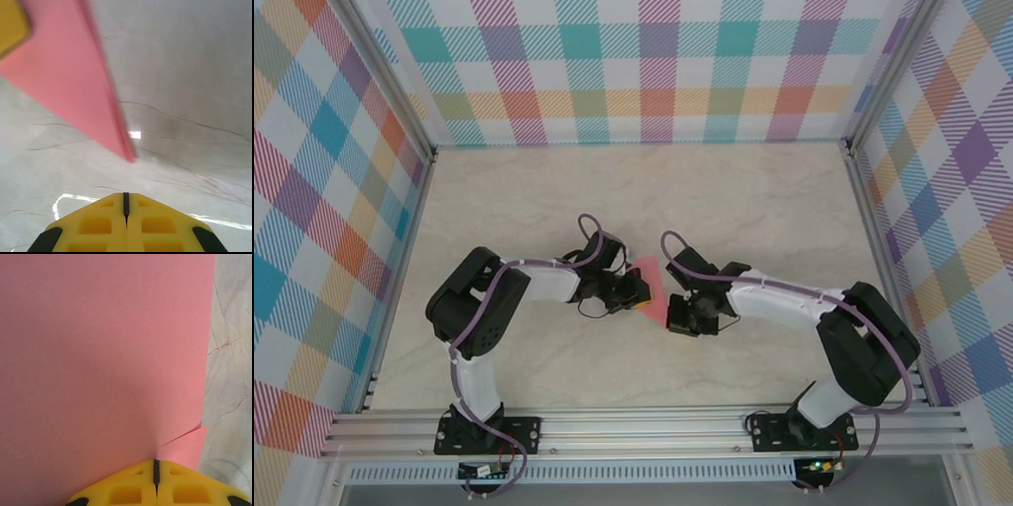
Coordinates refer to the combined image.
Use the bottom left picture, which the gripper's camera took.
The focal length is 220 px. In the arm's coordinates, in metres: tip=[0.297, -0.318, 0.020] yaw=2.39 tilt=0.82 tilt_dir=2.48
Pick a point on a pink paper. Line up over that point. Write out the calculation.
Pink paper: at (91, 355)
Going straight down, the gripper lands at: (151, 469)
Gap right in the picture ~ -0.022 m
Gap up in the picture ~ 0.055 m
Picture right, in the arm's axes = (cos(yaw), sin(yaw)) = (cos(2.39), sin(2.39)) = (-0.731, 0.683)
Picture up, in the arm's axes = (-sin(yaw), cos(yaw)) = (-0.683, -0.731)
Move = gap right * picture right + gap up * picture up = -0.022 * (-0.731, 0.683) + 0.055 * (-0.683, -0.731) = (-0.021, -0.055) m
New position = tip + move = (0.297, -0.318) + (-0.021, -0.055) = (0.276, -0.373) m
Distance to move = sqrt((-0.021)**2 + (-0.055)**2) = 0.059 m
Lined up before moving (within 0.02 m)? 0.059 >= 0.02, so no
